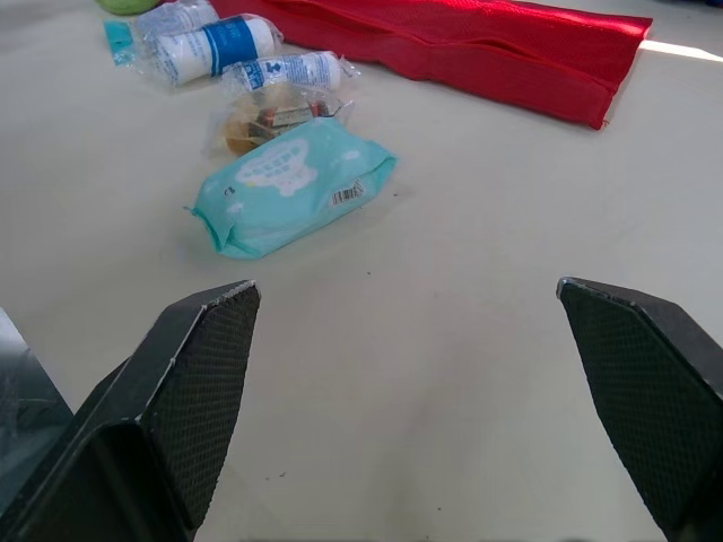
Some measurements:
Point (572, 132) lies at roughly 10.2 inches from the camera.
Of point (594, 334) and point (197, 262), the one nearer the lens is point (594, 334).
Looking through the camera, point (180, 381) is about 2.5 inches away.
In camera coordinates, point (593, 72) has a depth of 11.6 inches.
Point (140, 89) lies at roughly 12.3 inches from the camera.
